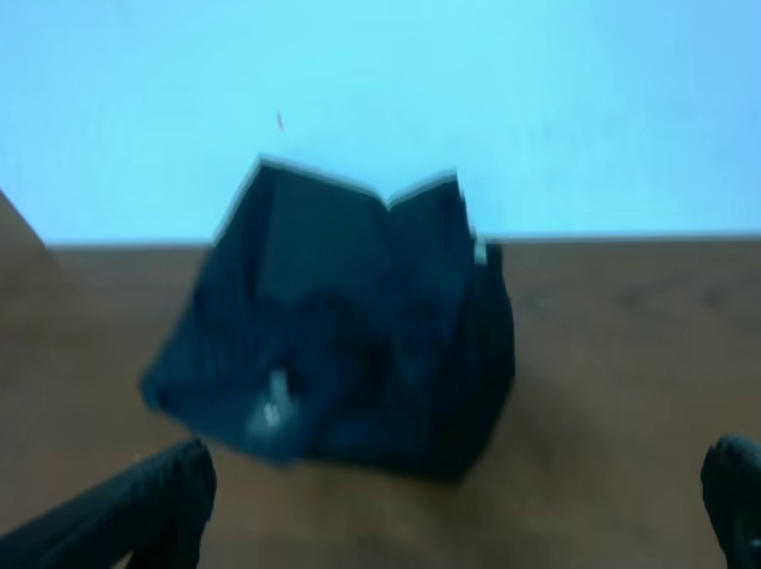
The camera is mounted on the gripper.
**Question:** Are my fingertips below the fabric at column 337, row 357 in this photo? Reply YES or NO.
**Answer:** YES.

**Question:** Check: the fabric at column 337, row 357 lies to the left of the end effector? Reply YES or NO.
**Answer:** YES

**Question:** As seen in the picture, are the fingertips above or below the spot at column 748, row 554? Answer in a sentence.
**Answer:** The fingertips appear above the spot at column 748, row 554 in the picture.

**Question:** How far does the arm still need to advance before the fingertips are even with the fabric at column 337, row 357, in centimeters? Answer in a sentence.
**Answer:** Looking down the gripper's axis, the fingertips are behind the fabric at column 337, row 357 by 28cm.

